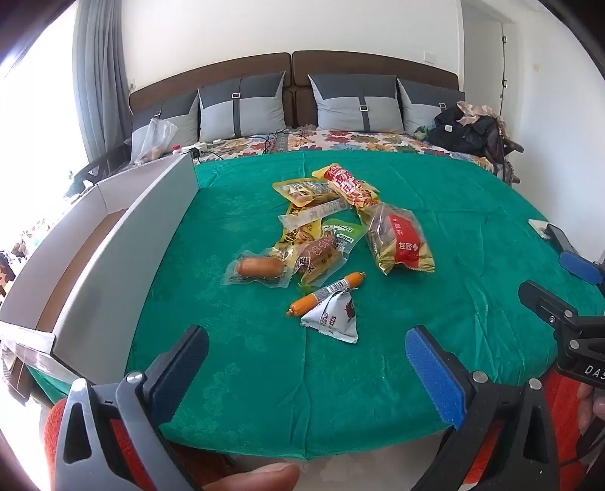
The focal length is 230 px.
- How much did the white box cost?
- I can't tell the box's price from the photo.
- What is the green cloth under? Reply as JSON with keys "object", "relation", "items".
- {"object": "green cloth", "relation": "under", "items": "snack packets"}
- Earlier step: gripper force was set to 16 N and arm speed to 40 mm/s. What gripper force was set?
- 16 N
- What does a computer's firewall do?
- It monitors network traffic and blocks connections that break its security rules.
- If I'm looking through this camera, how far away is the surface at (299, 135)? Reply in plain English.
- 115.5 cm.
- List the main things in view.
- Snack packets, green cloth, white box, pillows, bed, curtain, black bag, gripper jaws
